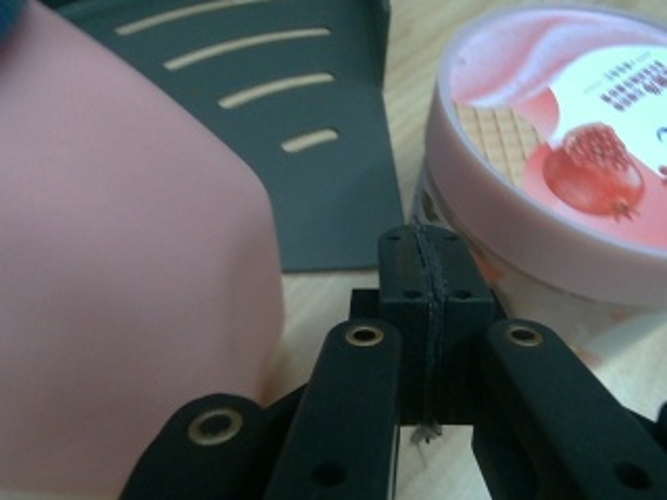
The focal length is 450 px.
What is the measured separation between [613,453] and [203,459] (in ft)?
0.15

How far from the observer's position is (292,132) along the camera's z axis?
0.20 meters

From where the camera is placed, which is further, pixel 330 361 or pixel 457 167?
pixel 457 167

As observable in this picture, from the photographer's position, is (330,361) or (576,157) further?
(576,157)

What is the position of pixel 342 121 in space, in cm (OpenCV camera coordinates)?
(0.5, -5.9, 20.9)

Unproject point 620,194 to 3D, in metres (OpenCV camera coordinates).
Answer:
(0.063, -0.012, 0.094)

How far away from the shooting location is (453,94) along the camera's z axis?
113 millimetres

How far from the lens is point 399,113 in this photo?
0.707 ft

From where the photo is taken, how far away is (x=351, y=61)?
235 millimetres

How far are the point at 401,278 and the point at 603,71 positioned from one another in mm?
92

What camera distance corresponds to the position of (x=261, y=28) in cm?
25.2

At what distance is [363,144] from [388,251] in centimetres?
11.5

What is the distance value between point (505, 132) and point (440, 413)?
6.6cm

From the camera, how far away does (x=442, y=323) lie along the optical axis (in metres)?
0.08

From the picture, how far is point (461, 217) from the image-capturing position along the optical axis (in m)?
0.11

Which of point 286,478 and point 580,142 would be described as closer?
point 286,478

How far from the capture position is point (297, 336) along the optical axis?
0.15 m

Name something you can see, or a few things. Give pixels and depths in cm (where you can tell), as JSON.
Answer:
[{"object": "pink bottle", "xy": [88, 259]}, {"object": "tub", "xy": [622, 165], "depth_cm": 9.9}]
